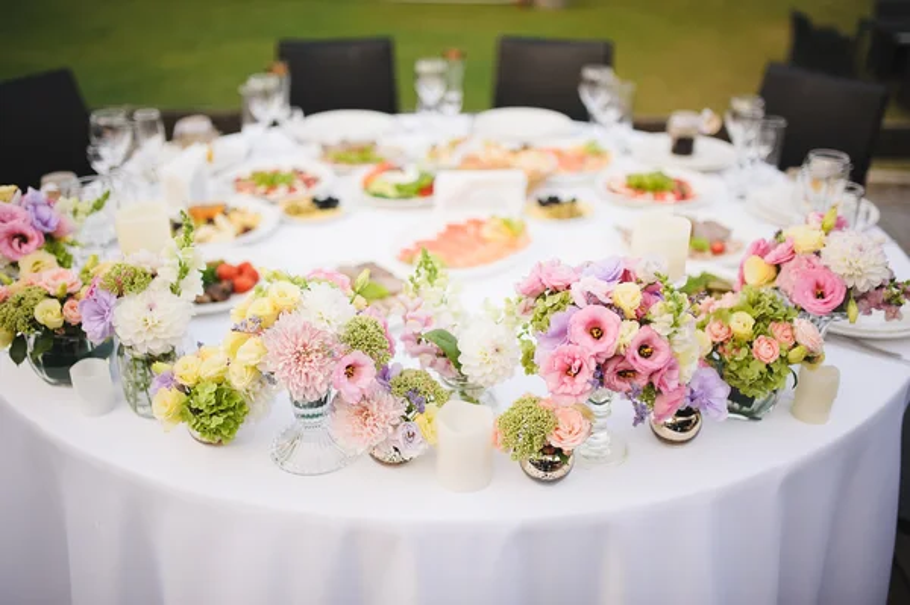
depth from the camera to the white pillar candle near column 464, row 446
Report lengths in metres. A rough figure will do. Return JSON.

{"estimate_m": 1.5}

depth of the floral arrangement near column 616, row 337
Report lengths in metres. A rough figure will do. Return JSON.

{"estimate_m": 1.5}

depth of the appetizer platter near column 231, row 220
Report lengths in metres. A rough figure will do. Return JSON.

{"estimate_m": 2.2}

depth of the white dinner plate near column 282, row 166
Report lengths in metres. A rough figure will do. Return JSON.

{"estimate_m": 2.5}

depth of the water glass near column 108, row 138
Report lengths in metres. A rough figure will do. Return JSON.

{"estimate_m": 2.3}

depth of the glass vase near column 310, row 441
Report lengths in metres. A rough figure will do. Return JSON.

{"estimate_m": 1.6}

